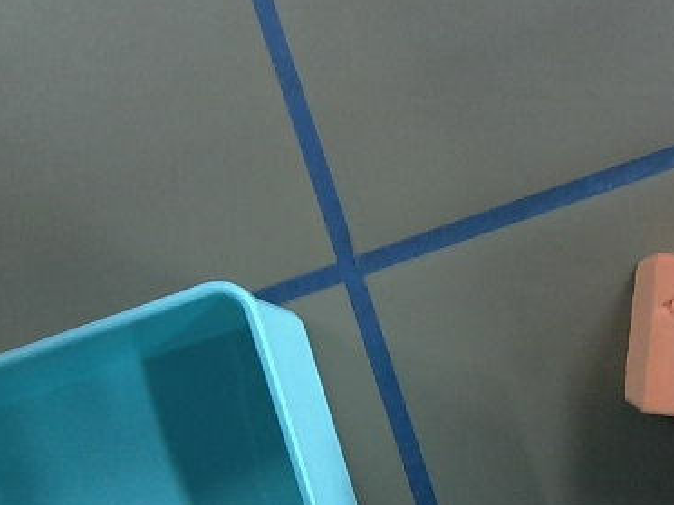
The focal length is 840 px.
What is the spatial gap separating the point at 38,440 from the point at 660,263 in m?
0.302

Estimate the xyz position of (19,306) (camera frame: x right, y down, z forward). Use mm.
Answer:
(-154, 27, 430)

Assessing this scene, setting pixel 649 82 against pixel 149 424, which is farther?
pixel 149 424

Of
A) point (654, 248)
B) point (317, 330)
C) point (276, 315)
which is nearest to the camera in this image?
point (276, 315)

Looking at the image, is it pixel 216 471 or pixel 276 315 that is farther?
pixel 216 471

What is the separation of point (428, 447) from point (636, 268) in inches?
4.95

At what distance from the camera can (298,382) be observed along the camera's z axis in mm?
345

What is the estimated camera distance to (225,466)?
0.404 m

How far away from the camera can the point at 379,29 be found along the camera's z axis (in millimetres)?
403

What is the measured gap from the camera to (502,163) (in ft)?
1.272

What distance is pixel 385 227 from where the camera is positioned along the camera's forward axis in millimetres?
397

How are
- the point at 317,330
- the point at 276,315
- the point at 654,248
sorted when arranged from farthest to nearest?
the point at 317,330, the point at 654,248, the point at 276,315

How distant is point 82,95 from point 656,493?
0.332 meters

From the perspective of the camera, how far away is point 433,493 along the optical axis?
1.265 ft

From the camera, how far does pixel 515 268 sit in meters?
0.384

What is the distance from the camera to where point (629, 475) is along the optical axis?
368mm

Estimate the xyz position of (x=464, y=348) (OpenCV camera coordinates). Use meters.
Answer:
(0.059, 0.045, 0.386)

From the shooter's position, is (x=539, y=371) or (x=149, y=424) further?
(x=149, y=424)

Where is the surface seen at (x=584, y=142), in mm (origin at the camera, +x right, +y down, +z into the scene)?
(114, -51, 381)

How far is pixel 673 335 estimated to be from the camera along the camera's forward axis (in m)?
0.315

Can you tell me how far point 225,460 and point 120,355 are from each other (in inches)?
2.74

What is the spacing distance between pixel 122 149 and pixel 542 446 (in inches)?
9.69

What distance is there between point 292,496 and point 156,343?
3.81 inches
